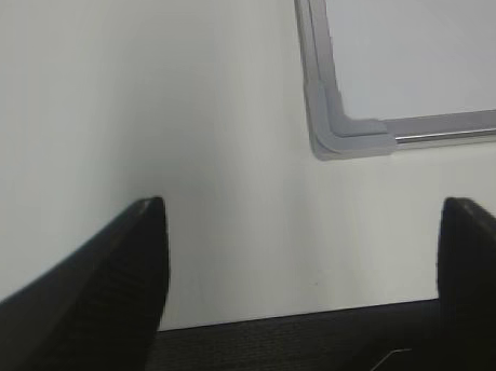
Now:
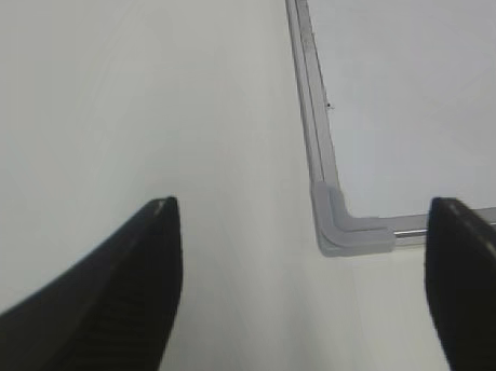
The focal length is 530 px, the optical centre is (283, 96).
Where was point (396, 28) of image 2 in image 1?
out of view
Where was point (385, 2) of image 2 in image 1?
out of view
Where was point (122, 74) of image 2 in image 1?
out of view
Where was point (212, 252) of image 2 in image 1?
[195, 157]
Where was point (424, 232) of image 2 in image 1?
[427, 136]
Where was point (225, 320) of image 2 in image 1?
[211, 229]
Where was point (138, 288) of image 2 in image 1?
on the gripper
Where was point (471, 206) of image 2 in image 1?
[481, 107]
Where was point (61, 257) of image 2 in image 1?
[27, 160]
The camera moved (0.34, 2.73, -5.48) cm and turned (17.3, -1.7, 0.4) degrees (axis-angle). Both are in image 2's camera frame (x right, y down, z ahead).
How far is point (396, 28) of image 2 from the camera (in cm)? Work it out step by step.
In image 1: out of view, so can't triangulate
Estimated depth ≈ 46.2 cm
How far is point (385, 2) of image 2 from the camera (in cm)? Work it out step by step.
In image 1: out of view, so can't triangulate
Estimated depth ≈ 48.3 cm
